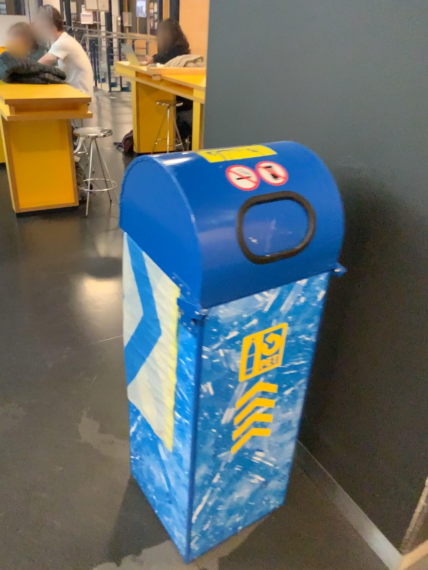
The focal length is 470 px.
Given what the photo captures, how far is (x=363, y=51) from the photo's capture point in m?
1.08

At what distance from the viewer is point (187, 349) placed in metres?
1.00

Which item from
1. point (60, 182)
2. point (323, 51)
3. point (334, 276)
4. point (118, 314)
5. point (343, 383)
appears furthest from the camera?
point (60, 182)

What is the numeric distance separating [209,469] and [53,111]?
2443 millimetres

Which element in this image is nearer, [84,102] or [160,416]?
[160,416]

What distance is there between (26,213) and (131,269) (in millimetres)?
2716

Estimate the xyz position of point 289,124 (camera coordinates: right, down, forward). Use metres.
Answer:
(0.22, -0.44, 1.36)

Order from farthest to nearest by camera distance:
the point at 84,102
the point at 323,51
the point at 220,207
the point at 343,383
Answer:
the point at 84,102, the point at 343,383, the point at 323,51, the point at 220,207

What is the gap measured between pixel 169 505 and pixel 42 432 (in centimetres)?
60

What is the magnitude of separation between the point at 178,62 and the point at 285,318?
4062mm

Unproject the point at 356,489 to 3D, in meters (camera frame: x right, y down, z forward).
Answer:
(0.43, 0.63, 1.41)

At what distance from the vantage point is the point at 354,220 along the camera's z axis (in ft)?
3.91

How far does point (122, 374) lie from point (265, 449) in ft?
2.19

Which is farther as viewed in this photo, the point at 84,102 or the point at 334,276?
the point at 84,102

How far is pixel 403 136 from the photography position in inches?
40.4

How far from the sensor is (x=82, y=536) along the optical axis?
1364 millimetres

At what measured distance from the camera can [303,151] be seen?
1.05 metres

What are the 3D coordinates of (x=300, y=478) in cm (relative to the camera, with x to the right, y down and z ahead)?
(29, 67, 158)

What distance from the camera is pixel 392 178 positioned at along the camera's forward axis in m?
1.07

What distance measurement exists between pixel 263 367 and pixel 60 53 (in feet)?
11.5

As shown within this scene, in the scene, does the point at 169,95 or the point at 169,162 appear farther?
the point at 169,95

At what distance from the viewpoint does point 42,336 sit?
2.20m

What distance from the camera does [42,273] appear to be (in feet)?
9.00
